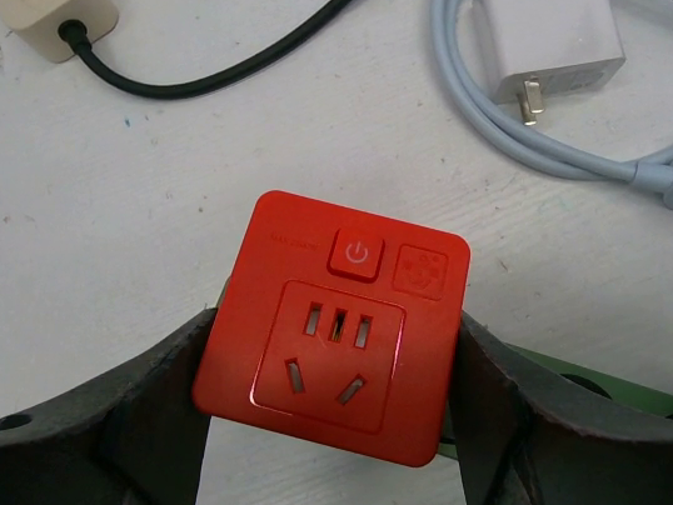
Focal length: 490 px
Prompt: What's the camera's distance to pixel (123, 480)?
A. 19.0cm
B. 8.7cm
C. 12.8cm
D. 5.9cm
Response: B

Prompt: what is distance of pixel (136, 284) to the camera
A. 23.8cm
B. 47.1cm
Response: A

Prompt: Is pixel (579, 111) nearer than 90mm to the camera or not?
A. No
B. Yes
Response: A

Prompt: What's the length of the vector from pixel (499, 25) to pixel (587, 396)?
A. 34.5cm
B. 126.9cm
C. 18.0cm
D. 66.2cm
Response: C

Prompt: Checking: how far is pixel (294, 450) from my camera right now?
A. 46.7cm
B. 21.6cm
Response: B

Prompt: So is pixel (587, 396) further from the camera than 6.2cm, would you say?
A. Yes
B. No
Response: A

